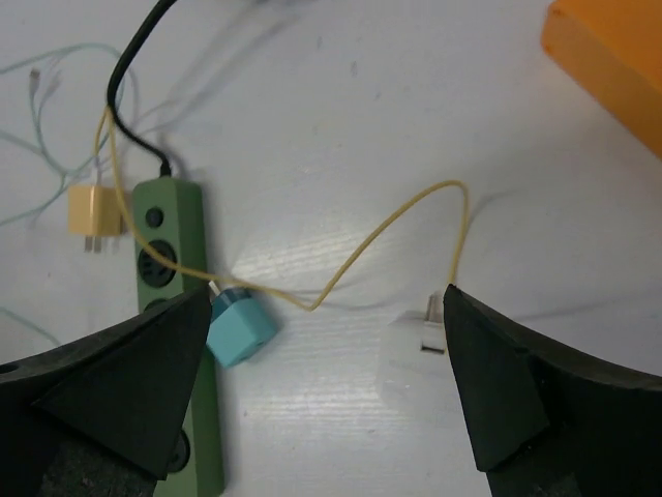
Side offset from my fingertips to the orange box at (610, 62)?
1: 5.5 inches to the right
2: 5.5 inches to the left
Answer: 1
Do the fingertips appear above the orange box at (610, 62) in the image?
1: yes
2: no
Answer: 2
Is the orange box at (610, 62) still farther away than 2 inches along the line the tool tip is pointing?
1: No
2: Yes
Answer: 2
